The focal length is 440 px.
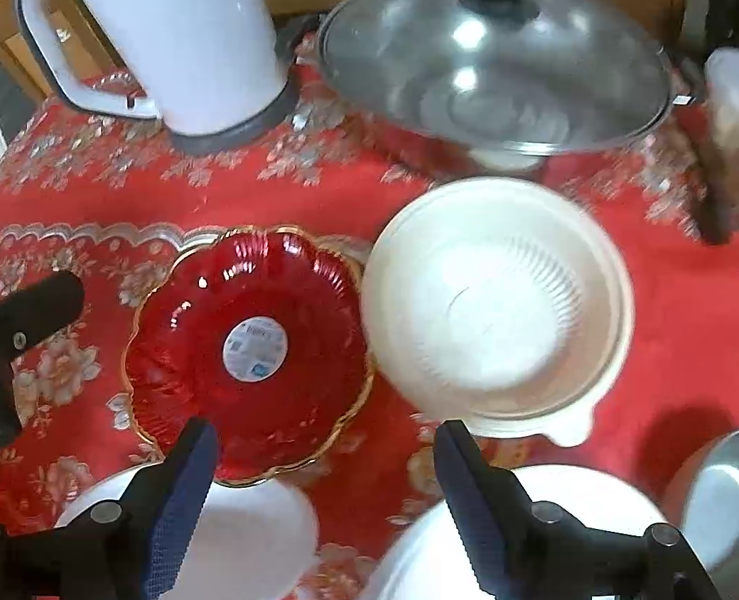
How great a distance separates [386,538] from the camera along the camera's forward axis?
213 mm

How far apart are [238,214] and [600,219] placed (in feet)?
0.902

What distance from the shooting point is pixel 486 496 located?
3.23 inches

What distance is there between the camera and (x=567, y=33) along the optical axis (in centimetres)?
29.9

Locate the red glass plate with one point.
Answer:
(250, 350)

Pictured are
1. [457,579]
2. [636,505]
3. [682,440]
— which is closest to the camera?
[636,505]

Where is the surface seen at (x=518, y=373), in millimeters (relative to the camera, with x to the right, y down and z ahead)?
(88, 42, 245)

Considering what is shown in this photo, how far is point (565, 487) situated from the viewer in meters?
0.166

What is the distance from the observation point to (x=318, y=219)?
1.032ft

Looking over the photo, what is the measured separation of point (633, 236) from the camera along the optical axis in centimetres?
27.4

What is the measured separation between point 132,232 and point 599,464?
39.2 cm

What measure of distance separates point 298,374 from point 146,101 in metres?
0.291

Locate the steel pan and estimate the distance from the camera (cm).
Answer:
(494, 66), 34.3 cm

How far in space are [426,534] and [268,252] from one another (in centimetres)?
19.0

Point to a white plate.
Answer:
[239, 556]

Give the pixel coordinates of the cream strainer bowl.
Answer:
(498,307)

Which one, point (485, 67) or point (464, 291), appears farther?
point (485, 67)

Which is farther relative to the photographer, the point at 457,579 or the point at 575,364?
the point at 575,364

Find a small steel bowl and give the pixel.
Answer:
(736, 520)

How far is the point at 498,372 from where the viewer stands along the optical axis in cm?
24.7

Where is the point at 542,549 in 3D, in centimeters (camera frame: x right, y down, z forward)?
(3.3, 4.5, 6.7)

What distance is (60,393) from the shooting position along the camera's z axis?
0.278 meters
